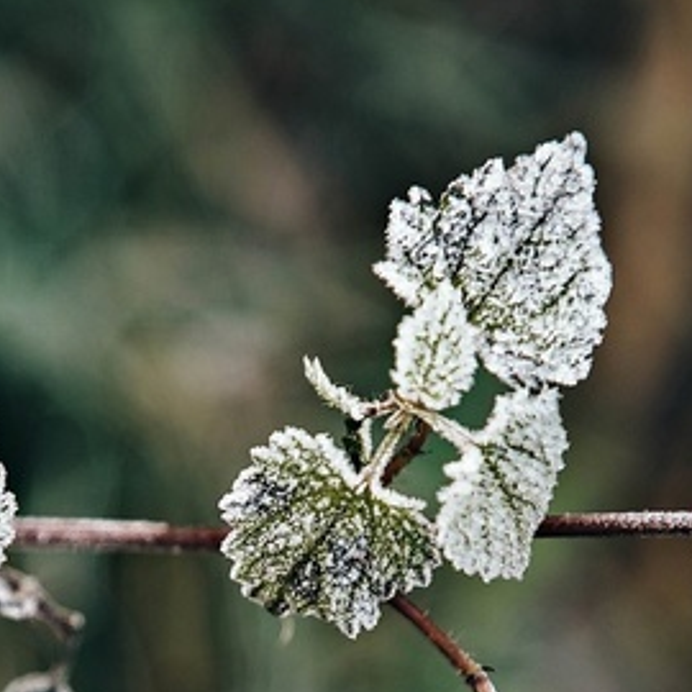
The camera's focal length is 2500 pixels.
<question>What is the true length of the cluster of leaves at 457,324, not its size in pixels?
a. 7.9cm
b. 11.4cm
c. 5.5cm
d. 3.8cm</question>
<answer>c</answer>
